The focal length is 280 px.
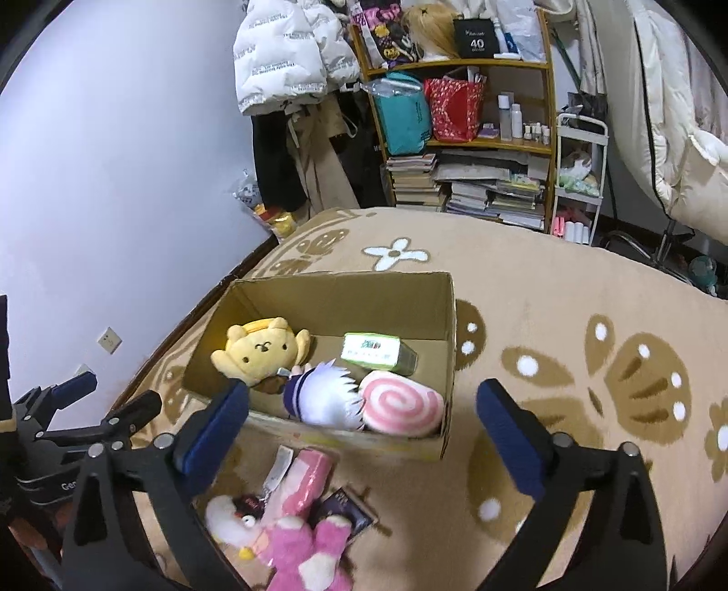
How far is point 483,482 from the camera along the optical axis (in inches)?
7.99

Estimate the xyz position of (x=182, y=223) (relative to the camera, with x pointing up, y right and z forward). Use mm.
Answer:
(328, -761, 974)

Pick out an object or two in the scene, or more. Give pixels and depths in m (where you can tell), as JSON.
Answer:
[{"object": "crowded bookshelf", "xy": [473, 136], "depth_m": 0.856}, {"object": "pink pouch", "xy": [307, 472], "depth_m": 0.224}, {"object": "green packet", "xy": [375, 352], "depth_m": 0.241}, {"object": "small white fluffy toy", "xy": [227, 523], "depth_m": 0.181}, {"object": "pink plush", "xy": [309, 550]}, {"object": "yellow plush", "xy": [260, 352], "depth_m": 0.280}]

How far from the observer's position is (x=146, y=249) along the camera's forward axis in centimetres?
86.8

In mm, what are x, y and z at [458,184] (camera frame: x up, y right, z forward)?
(470, 382, 1011)

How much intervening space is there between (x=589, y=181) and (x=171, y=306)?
5.751ft

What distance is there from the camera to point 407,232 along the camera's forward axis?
500 mm

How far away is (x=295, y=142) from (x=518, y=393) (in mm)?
1090

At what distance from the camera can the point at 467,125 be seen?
818mm

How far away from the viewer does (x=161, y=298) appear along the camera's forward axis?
3.203 ft

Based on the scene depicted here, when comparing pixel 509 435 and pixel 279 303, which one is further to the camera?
pixel 279 303

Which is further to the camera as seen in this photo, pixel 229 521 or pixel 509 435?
pixel 229 521

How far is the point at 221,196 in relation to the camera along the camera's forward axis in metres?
1.082

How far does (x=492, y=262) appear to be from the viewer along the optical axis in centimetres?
39.6

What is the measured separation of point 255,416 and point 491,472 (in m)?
0.215

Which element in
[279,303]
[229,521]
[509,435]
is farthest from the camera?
[279,303]

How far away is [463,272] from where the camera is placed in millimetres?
392

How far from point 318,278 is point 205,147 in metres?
1.112
